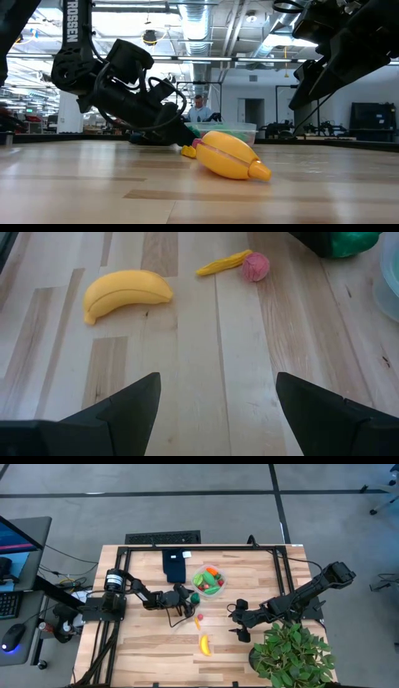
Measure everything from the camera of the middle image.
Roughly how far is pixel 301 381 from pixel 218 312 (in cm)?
13.4

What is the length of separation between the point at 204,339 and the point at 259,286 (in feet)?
0.285

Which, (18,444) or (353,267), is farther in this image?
(353,267)

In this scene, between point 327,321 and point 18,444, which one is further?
point 327,321

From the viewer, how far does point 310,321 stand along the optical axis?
202 mm

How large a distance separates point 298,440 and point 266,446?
86mm

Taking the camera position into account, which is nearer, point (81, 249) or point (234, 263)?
point (234, 263)

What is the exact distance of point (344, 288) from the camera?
8.39 inches

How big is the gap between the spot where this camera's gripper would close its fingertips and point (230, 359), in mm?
86

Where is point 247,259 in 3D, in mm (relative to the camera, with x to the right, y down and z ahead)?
(49, -90, 209)

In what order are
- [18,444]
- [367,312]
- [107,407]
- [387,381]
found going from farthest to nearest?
[367,312] → [387,381] → [107,407] → [18,444]

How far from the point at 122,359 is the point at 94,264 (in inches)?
5.52

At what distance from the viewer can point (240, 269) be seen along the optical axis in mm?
233

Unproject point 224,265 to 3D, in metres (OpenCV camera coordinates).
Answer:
(0.027, -0.090, 0.227)

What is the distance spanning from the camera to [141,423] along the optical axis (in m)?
0.080

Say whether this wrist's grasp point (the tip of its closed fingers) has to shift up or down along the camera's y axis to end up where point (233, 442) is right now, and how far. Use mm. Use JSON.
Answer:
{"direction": "down", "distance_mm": 61}

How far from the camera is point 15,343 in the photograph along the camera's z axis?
0.714 feet

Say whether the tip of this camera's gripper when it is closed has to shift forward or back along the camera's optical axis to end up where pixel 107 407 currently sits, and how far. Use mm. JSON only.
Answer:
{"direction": "back", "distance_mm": 43}

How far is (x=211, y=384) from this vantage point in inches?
7.29

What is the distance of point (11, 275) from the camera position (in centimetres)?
25.7

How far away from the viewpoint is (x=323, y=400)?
72mm

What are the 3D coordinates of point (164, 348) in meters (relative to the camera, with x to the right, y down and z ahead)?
(-0.036, 0.003, 0.202)

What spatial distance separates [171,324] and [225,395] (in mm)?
91

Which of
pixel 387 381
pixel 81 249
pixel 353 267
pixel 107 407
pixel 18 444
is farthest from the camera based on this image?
pixel 81 249

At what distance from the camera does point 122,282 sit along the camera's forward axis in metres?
0.199

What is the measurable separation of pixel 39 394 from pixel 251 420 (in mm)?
200

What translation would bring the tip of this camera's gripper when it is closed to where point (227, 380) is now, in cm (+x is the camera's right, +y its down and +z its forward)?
(1.5, 1.3, 7.6)
